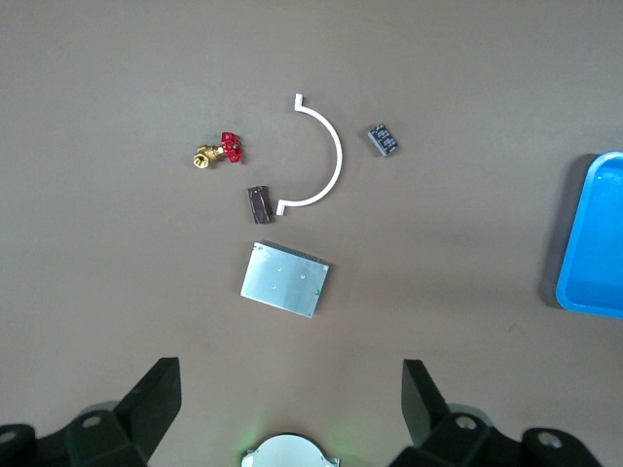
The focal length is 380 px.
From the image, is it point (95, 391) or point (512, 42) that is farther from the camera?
point (95, 391)

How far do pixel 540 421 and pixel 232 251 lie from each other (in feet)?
2.143

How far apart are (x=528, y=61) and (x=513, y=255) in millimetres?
312

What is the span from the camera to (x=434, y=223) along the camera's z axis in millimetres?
643

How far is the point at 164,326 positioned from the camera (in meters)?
0.712

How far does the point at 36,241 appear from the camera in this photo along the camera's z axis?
0.696 metres

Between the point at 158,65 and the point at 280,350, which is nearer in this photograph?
the point at 158,65

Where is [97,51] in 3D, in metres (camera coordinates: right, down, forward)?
(-0.363, -0.313, 0.626)

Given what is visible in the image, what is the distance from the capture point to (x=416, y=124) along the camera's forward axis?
616 mm

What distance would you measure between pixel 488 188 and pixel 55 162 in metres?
0.753

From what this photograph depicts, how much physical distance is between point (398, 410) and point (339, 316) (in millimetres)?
219

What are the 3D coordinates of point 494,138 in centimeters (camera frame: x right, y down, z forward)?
(29.4, -16.2, 61.1)

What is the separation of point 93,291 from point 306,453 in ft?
1.670

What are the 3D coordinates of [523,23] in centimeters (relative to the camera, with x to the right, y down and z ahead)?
(32.2, -33.1, 57.8)

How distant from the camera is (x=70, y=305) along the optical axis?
71.6 cm

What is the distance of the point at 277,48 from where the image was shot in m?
0.607

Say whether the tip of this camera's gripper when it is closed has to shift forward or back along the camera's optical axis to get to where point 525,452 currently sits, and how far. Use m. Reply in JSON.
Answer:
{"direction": "back", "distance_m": 0.069}

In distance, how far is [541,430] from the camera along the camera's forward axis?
0.327ft

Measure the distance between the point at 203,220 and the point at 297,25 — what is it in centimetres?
35.8

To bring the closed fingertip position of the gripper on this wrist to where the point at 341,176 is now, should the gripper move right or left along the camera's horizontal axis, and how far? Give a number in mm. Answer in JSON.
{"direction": "right", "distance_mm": 55}

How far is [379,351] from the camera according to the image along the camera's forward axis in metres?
0.693

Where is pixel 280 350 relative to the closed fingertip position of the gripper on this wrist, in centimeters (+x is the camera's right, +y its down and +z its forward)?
(-5.3, 14.9, 54.1)

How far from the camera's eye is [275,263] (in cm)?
63.6

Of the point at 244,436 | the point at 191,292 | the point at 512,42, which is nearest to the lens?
the point at 512,42

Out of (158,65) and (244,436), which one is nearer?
(158,65)

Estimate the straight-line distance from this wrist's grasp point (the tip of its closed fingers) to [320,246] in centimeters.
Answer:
50.2

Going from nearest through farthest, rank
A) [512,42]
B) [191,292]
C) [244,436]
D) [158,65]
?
[512,42] < [158,65] < [191,292] < [244,436]
